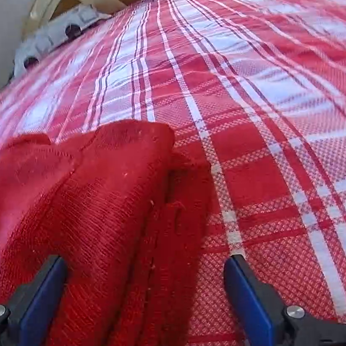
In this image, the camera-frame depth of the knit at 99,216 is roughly one hundred thirteen millimetres.
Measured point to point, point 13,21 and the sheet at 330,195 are two thousand sixty-three millimetres apart.
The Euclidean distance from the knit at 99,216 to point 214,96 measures one hundred sixty-two millimetres.
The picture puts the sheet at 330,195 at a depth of one hundred twelve millimetres.
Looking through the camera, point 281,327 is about sixty-two millimetres away.
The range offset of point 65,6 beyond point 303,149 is one thousand one hundred ninety-eight millimetres.
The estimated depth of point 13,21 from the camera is one thousand three hundred fifty-nine millimetres.
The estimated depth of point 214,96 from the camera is two hundred twenty-seven millimetres.
